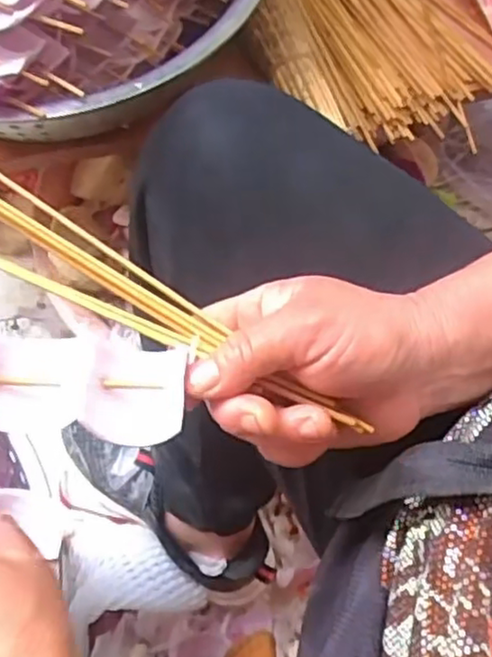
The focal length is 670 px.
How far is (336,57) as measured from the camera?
0.60m

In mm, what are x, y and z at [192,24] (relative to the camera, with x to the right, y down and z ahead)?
(-46, -262, 571)

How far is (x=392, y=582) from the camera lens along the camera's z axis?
281mm

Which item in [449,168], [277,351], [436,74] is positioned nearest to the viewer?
[277,351]

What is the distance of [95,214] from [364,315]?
16.83 inches

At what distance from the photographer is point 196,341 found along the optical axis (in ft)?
1.02

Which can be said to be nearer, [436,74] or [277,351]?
[277,351]

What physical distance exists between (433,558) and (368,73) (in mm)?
469

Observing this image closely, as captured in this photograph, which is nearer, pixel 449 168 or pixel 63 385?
pixel 63 385

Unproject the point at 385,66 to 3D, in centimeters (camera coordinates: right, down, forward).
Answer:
(12.5, -23.7, 60.3)

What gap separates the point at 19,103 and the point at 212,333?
225 mm

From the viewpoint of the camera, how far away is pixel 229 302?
12.71 inches

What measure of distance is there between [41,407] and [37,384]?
0.01m

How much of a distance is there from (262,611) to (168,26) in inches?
21.61

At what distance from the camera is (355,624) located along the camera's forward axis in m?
0.29

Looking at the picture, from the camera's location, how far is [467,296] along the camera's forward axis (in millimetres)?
312

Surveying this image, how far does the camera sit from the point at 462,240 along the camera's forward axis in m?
0.35

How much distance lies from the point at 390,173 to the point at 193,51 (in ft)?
0.57

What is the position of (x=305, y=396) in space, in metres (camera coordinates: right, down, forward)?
(0.026, 0.030, 0.302)

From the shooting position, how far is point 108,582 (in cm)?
60.2

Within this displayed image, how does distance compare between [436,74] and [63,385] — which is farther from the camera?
[436,74]

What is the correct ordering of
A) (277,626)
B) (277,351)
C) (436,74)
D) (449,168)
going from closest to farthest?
(277,351) → (436,74) → (277,626) → (449,168)

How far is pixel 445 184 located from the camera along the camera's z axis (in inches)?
36.39
